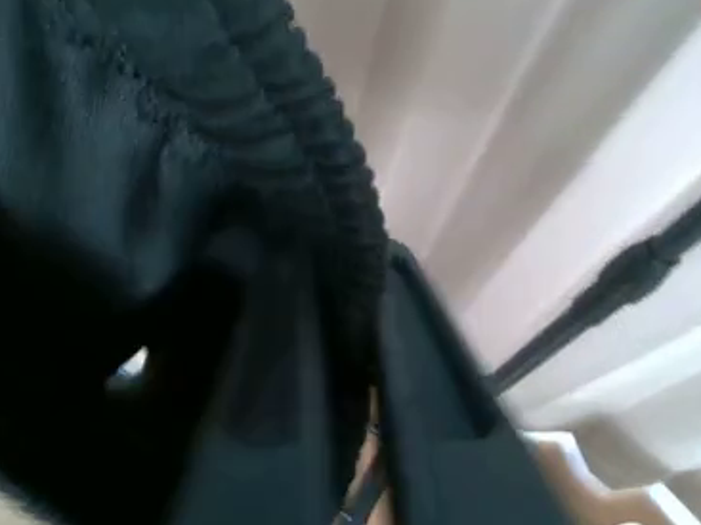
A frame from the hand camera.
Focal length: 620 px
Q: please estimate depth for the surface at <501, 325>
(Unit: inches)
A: approx. 38.3 inches
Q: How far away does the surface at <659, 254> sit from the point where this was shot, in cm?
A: approx. 39.6 centimeters
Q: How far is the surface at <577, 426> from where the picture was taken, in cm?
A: approx. 107.3 centimeters
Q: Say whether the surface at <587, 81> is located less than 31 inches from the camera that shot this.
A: yes
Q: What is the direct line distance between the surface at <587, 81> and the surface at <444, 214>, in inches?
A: approx. 11.9 inches
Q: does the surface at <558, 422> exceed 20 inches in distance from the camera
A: yes
